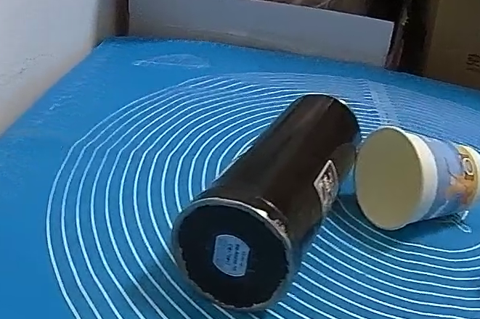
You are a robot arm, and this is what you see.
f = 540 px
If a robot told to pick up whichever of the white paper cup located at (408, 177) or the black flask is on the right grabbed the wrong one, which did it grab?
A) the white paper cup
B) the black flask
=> B
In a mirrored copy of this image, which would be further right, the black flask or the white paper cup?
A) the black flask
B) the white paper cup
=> A
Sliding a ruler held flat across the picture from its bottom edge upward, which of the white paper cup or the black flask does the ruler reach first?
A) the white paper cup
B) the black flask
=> B
